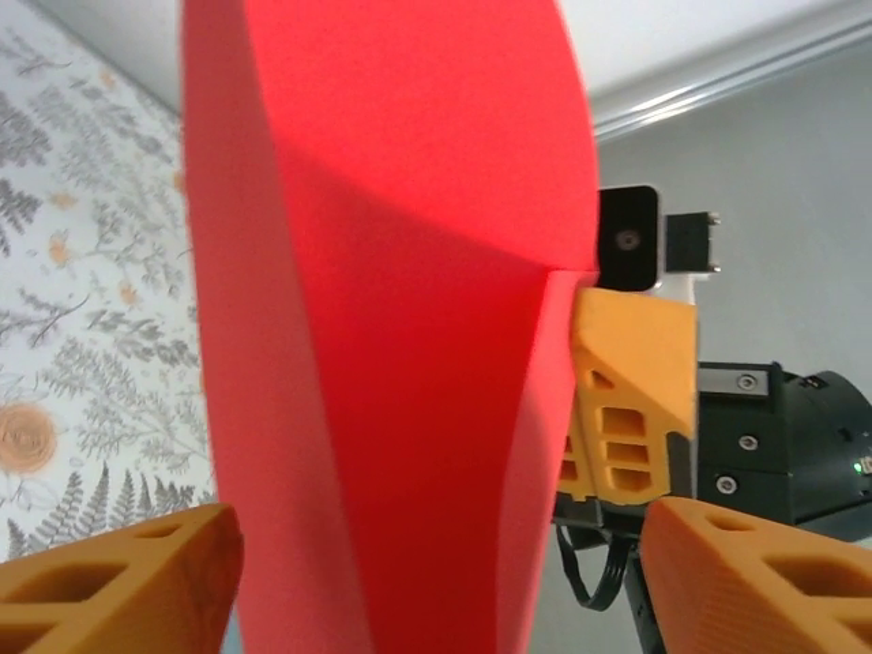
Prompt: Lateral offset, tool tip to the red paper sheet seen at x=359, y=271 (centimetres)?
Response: left: 1.2

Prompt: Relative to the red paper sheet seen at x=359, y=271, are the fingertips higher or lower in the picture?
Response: lower

